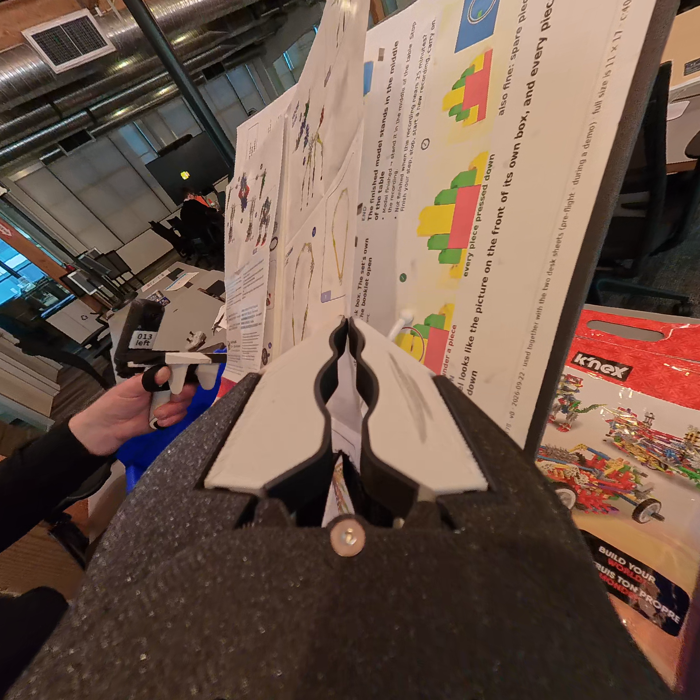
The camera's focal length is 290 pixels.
Input: Pick the nearer of the spot at pixel (314, 91) and the spot at pixel (630, 164).
(1) the spot at pixel (630, 164) (2) the spot at pixel (314, 91)
Output: 2
Input: Hey, which is nearer the camera, the spot at pixel (229, 395) or the spot at pixel (124, 384)?
(1) the spot at pixel (124, 384) (2) the spot at pixel (229, 395)
Output: 2
Input: I'd like to know the distance between the spot at pixel (229, 395) and the spot at pixel (532, 359).
(1) 14.7 cm (2) 7.9 cm
Output: 1
Input: Please compute the straight-line distance between the spot at pixel (384, 560) and the spot at pixel (630, 164).
(1) 127.5 cm (2) 21.8 cm (3) 70.8 cm (4) 39.3 cm
Output: 1
Input: Depth to the spot at pixel (384, 560), please.
(1) 8.1 cm (2) 4.9 cm
Output: 2
Input: Determine whether the spot at pixel (532, 359) or the spot at pixel (324, 634) is closer to the camera.
(1) the spot at pixel (532, 359) (2) the spot at pixel (324, 634)
Output: 2
Input: How distant is the spot at pixel (314, 91) from the spot at pixel (324, 634)?
(1) 15.8 cm (2) 28.0 cm
Output: 2
